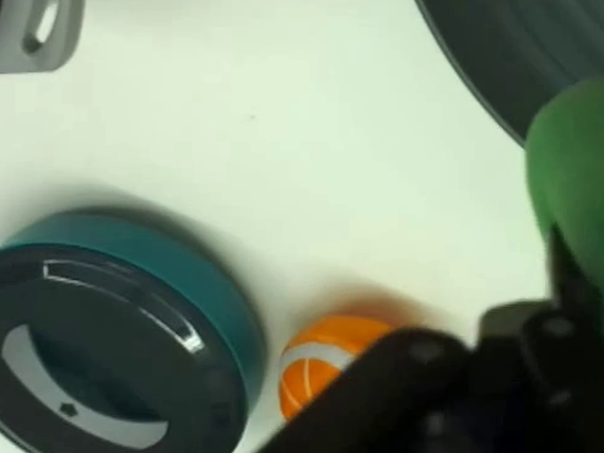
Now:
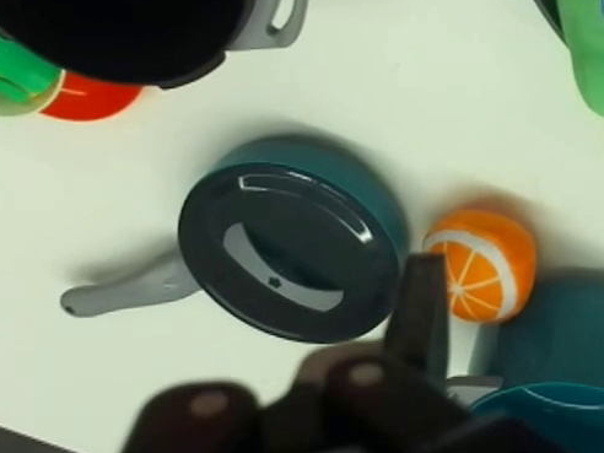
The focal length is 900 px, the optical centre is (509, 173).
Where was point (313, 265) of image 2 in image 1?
[127, 386]
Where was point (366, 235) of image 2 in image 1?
[195, 344]
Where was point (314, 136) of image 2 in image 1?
[137, 210]
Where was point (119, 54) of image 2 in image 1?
out of view
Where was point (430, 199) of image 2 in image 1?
[294, 300]
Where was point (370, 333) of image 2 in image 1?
out of view
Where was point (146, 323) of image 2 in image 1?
out of view
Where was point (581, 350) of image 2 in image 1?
out of view
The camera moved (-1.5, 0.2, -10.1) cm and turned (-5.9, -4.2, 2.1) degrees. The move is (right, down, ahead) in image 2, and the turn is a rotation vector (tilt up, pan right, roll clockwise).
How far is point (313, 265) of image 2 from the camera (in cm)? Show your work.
Same point in image 1: (127, 386)
Lens distortion: small
With the camera's turn undone = (127, 386) rotated by (5.9, 4.2, -2.1) degrees = (215, 298)
Disparity in x = 215 - 313 = -98 px
Pixels from centre = 215 - 509 = -294 px
Depth = (focal length * move right - pixels from centre * move ahead) / disparity = (900 * (-1.5) - (-294) * (-10.1)) / (-98) = (-1350 - 2969.4) / (-98) = -4319.4 / (-98) = 44.1 cm
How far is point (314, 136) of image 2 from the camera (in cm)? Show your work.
Same point in image 1: (137, 210)
Lens distortion: small
With the camera's turn undone = (137, 210) rotated by (5.9, 4.2, -2.1) degrees = (212, 130)
Disparity in x = 212 - 314 = -102 px
Pixels from centre = 212 - 509 = -297 px
Depth = (focal length * move right - pixels from centre * move ahead) / disparity = (900 * (-1.5) - (-297) * (-10.1)) / (-102) = (-1350 - 2999.7) / (-102) = -4349.7 / (-102) = 42.6 cm
